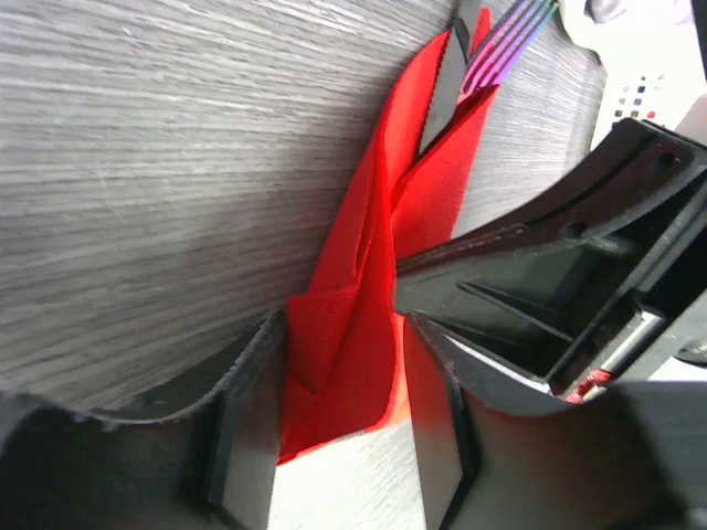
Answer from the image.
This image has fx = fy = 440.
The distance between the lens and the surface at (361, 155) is 6 in.
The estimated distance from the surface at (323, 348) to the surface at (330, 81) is 3 in.
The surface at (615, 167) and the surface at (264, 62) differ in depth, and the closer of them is the surface at (264, 62).
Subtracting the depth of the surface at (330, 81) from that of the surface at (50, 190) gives -2 in.
